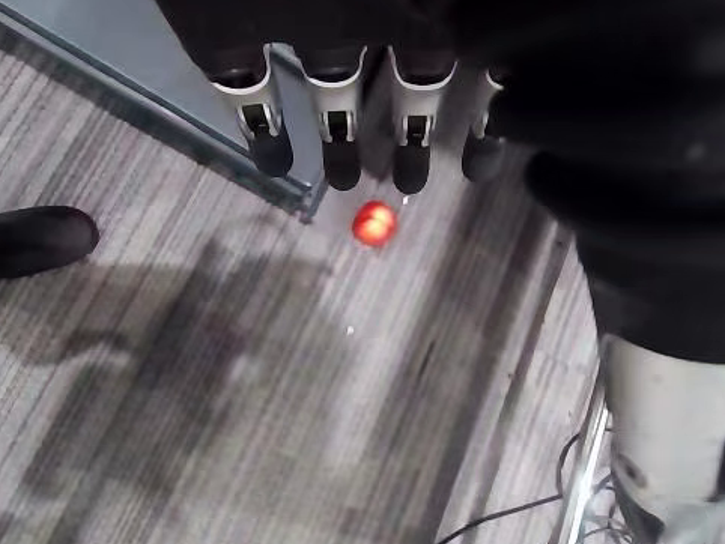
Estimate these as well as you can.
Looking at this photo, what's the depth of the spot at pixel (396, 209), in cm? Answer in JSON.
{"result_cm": 51.8}
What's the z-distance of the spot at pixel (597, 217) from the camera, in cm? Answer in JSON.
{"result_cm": 6.0}
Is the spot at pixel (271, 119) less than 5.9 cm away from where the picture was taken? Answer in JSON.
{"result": false}
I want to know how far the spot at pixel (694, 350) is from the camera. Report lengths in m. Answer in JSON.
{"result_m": 0.064}
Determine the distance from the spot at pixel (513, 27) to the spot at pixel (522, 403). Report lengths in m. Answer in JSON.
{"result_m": 0.562}
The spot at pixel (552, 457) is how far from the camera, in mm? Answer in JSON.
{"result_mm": 565}
